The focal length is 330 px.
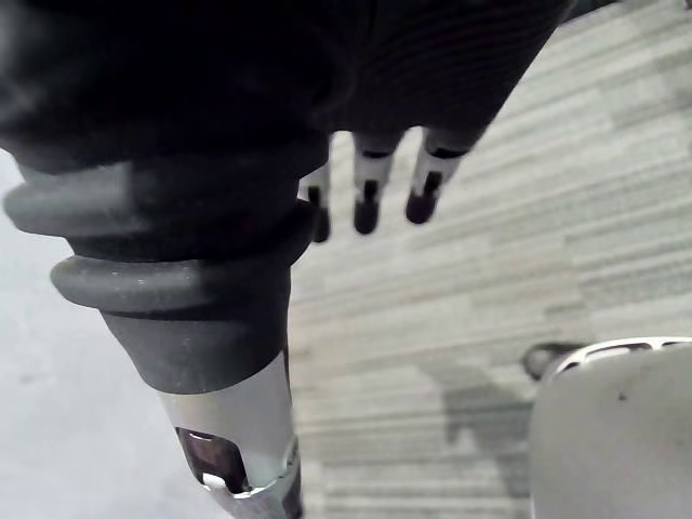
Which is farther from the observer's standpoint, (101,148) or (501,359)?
(501,359)

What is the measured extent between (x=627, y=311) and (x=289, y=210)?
0.64 metres

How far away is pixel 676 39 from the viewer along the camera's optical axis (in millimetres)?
562

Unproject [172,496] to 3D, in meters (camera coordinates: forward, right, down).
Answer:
(0.447, -0.227, 0.308)

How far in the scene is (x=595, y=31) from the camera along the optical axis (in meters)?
0.63

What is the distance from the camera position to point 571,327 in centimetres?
53.0

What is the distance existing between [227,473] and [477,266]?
607 mm

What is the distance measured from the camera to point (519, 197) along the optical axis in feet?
2.02

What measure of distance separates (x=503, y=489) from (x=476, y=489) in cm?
4.2

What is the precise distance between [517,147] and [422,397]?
516mm

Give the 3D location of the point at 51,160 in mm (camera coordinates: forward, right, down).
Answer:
(49, -44, -17)

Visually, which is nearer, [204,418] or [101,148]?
[101,148]

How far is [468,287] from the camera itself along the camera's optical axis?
0.62 m

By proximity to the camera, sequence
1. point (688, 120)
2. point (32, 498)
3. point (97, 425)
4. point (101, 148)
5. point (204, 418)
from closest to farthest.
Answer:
point (101, 148), point (204, 418), point (32, 498), point (97, 425), point (688, 120)

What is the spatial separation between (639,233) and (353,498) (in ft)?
2.24

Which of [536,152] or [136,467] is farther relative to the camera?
[536,152]

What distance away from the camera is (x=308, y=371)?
0.73 m

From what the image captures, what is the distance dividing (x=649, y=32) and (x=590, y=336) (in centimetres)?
57.7

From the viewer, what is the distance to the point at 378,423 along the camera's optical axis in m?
0.64

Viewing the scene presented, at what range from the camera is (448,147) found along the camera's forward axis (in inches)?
4.97

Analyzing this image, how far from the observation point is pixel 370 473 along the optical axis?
0.62m

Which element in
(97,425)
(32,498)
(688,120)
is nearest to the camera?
(32,498)

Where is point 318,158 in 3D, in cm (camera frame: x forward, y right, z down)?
(6.6, -0.4, -2.3)
